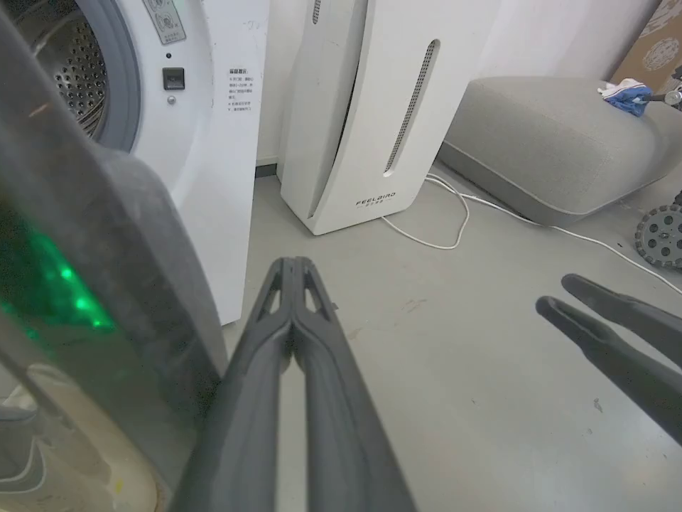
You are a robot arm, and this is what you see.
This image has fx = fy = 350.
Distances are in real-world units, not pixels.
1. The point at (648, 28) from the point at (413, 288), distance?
Roughly 2.097 m
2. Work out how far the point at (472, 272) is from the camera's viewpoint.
Roughly 0.987 m
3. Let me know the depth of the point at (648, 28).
Roughly 1.814 m
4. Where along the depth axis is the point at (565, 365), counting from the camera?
Roughly 0.818 m
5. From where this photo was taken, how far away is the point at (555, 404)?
Roughly 0.736 m
